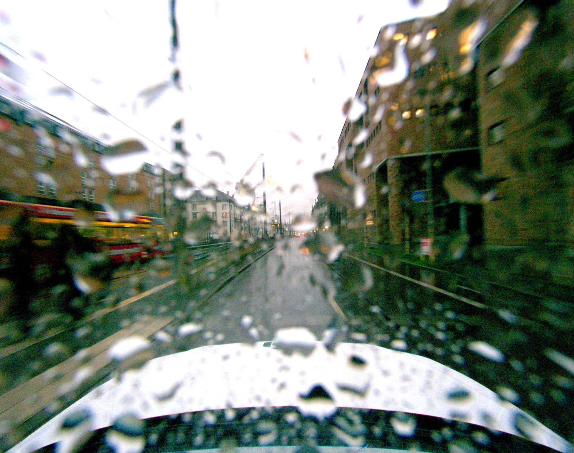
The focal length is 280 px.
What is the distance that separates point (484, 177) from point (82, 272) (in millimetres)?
21803

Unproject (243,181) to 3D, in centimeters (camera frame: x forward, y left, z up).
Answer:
(1963, 305, 301)

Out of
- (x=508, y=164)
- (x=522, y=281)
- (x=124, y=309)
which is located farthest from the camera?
(x=508, y=164)

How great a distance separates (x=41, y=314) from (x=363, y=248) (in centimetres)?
2450

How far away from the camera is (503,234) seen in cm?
1691

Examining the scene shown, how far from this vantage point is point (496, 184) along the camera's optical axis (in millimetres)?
20016

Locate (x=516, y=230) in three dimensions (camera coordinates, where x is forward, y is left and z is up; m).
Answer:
(16.24, -12.84, -0.24)

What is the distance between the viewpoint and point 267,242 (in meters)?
30.6

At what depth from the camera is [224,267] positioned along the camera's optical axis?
36.9ft

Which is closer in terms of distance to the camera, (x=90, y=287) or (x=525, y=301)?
(x=90, y=287)

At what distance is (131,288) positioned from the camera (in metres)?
8.50

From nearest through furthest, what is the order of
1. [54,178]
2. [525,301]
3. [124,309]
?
[124,309]
[525,301]
[54,178]

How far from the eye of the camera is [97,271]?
4.97 m

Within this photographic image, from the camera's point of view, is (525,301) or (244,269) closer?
(525,301)

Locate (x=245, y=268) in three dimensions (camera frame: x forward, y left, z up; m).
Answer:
(12.65, 1.87, -1.86)

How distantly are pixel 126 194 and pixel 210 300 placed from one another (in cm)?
6095

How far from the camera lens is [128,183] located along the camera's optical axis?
5897 centimetres

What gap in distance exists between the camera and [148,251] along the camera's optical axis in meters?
16.9

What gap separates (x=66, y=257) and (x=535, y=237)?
2017 cm

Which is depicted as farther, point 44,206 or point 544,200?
point 544,200

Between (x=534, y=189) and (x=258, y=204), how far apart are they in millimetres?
15872

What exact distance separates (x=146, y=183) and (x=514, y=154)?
68.3 meters

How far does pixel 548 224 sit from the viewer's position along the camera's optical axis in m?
15.2
